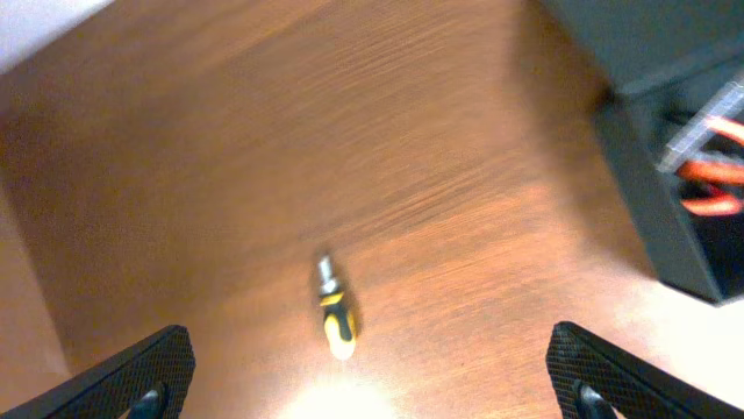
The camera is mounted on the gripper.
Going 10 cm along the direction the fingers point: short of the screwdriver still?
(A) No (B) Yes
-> (B) Yes
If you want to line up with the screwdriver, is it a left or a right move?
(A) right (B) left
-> (B) left
